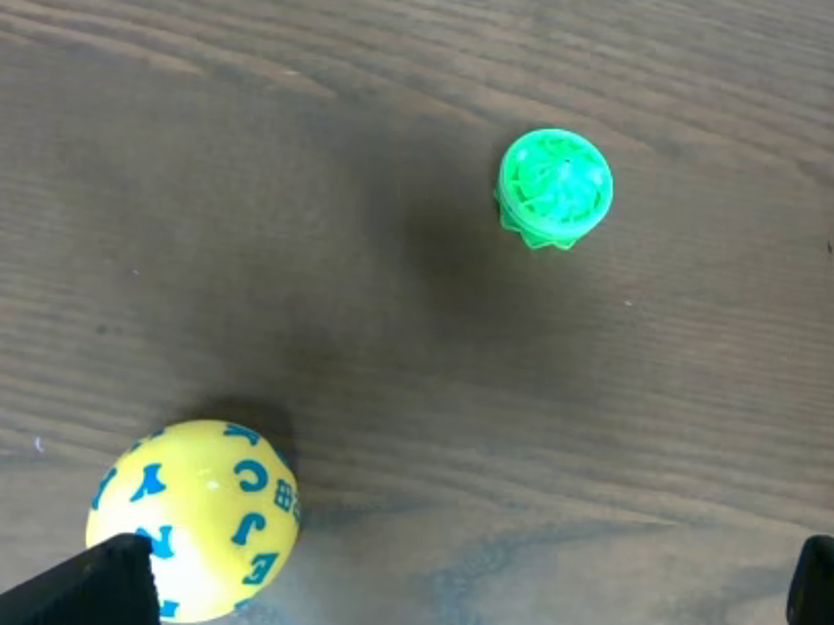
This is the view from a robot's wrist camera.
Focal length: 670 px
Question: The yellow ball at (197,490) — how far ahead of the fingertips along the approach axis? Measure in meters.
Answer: Approximately 0.088 m.

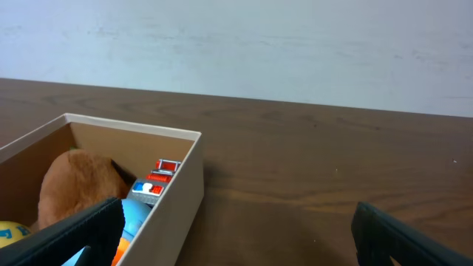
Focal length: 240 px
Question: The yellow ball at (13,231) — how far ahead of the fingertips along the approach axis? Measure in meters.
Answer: Approximately 0.078 m.

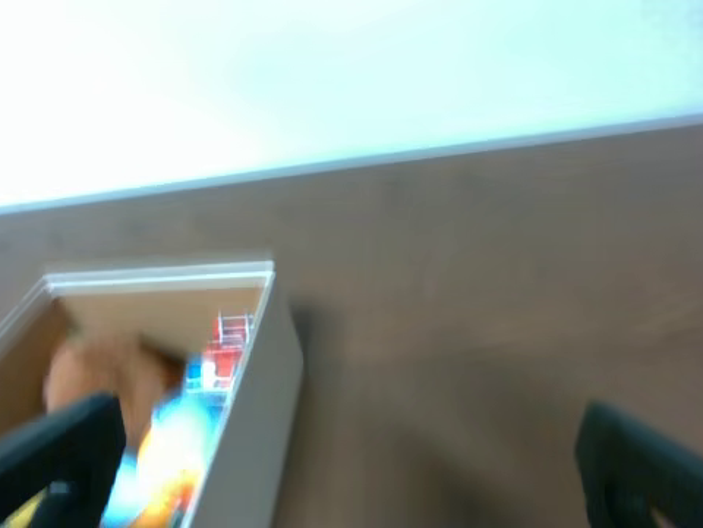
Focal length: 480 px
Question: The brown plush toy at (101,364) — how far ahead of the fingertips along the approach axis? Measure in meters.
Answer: Approximately 0.172 m.

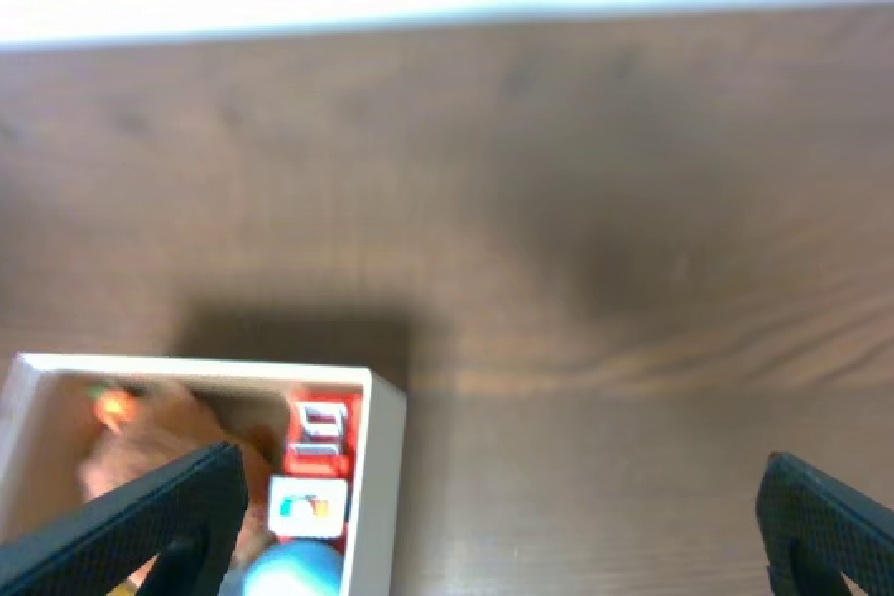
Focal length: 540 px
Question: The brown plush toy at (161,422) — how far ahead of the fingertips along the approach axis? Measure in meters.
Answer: Approximately 0.177 m.

